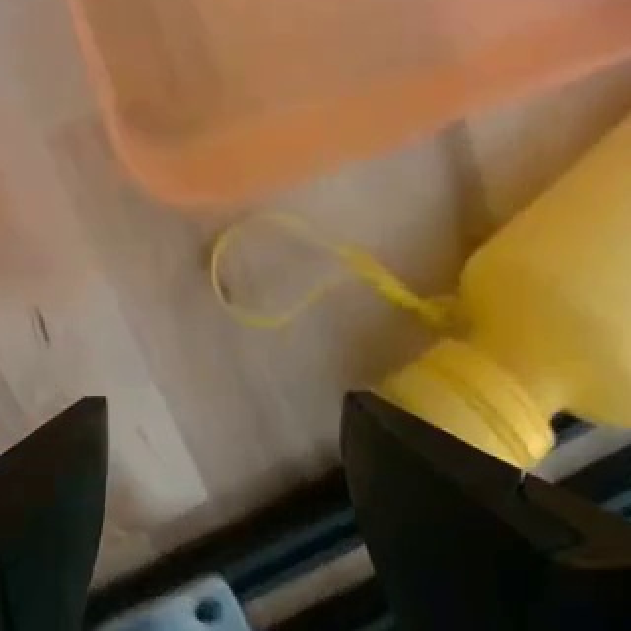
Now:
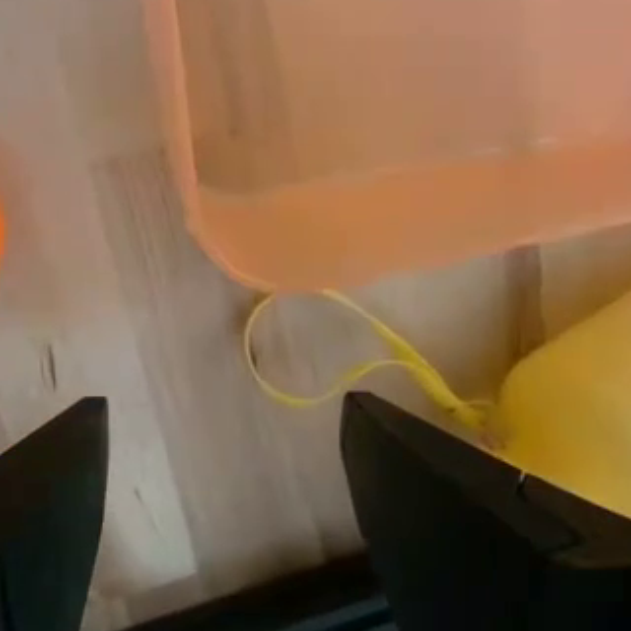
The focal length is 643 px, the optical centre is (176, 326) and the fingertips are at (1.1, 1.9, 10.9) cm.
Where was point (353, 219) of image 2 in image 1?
[290, 147]
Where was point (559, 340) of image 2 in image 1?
[509, 225]
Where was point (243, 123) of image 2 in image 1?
[173, 78]
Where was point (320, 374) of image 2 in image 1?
[289, 295]
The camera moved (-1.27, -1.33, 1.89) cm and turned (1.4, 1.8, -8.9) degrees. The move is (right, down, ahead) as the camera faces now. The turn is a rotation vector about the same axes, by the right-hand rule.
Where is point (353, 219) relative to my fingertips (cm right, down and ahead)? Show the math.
Same point in image 1: (290, 147)
Lens distortion: small
With the camera's turn undone = (290, 147) rotated by (-1.4, -1.8, 8.9) degrees = (293, 183)
Parallax in x = 293 - 353 = -60 px
Pixels from centre = 293 - 176 = 117 px
Depth = (focal length * move right - pixels from centre * move ahead) / parallax = (643 * (-1.27) - 117 * 1.89) / (-60) = (-816.61 - 221.13) / (-60) = -1037.74 / (-60) = 17.3 cm
Right of the camera = (x - centre x) * depth / focal length = (353 - 176) * 17.3 / 643 = 4.8 cm
Down from the camera = (y - centre y) * depth / focal length = (219 - 326) * 17.3 / 643 = -2.9 cm
From the fingertips = (right, down, depth) - fingertips = (4.8, -2.9, 17.3) - (1.1, 1.9, 10.9) = (3.7, -4.8, 6.4) cm
If I closed now, would that point be between the fingertips? no
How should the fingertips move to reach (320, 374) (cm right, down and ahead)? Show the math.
Same point in image 1: (289, 295)
Lens distortion: small
With the camera's turn undone = (289, 295) rotated by (-1.4, -1.8, 8.9) degrees = (270, 327)
Parallax in x = 270 - 320 = -50 px
Pixels from centre = 270 - 176 = 94 px
Depth = (focal length * move right - pixels from centre * move ahead) / parallax = (643 * (-1.27) - 94 * 1.89) / (-50) = (-816.61 - 177.66) / (-50) = -994.27 / (-50) = 19.9 cm
Right of the camera = (x - centre x) * depth / focal length = (320 - 176) * 19.9 / 643 = 4.5 cm
Down from the camera = (y - centre y) * depth / focal length = (374 - 326) * 19.9 / 643 = 1.5 cm
From the fingertips = (right, down, depth) - fingertips = (4.5, 1.5, 19.9) - (1.1, 1.9, 10.9) = (3.4, -0.4, 9.0) cm
If I closed now, would that point be between the fingertips? no
